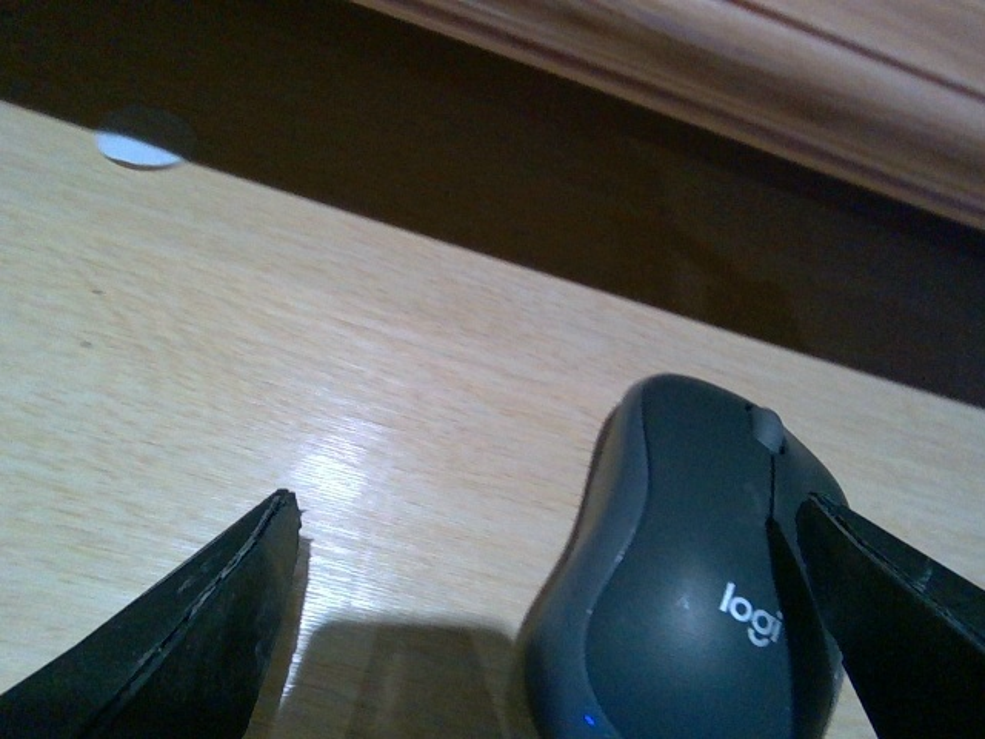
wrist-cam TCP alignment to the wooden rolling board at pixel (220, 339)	left: 0.073 metres, then up: 0.004 metres
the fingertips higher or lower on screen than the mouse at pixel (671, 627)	higher
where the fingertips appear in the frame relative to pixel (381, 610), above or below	above
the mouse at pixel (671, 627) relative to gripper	right: 0.023 metres, then down: 0.019 metres, then back: 0.007 metres
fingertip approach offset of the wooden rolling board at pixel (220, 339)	0.055 metres
